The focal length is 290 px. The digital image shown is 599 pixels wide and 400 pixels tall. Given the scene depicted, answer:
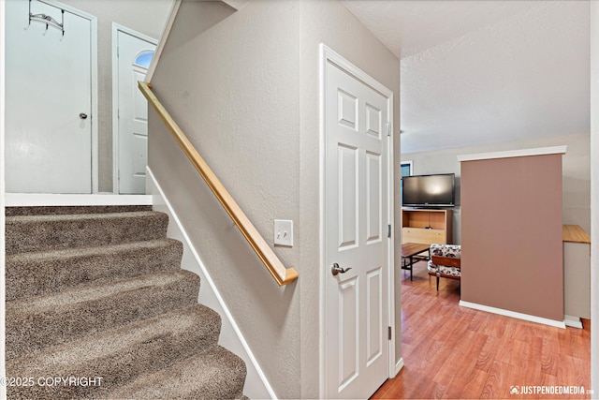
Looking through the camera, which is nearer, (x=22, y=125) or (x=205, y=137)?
(x=205, y=137)

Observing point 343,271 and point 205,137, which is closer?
point 343,271

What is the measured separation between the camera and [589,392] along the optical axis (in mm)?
2043

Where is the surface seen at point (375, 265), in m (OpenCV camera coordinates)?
(0.53, 0.45, 2.02)

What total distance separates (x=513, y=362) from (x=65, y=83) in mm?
4854

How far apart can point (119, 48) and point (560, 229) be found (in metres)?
5.19

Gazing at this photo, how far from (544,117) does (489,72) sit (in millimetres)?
2347

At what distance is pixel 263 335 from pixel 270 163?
0.94 meters

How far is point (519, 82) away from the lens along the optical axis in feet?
9.80

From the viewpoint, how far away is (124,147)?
3311 millimetres

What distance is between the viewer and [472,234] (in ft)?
12.0

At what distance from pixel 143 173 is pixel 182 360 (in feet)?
8.44

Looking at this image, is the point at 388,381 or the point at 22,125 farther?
the point at 22,125

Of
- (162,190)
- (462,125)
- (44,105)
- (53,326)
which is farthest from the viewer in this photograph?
(462,125)

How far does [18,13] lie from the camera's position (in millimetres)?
2699

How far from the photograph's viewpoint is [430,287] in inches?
176

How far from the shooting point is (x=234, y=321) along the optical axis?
1730 mm

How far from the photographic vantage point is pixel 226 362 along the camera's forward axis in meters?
1.62

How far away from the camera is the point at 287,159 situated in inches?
58.6

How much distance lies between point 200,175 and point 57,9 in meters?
2.65

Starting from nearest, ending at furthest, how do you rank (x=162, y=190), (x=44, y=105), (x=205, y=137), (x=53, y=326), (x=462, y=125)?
(x=53, y=326)
(x=205, y=137)
(x=162, y=190)
(x=44, y=105)
(x=462, y=125)

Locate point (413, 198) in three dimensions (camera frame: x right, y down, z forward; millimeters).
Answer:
(2867, -47, 7344)

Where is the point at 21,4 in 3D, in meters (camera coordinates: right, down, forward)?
(-2.60, -1.83, 2.72)
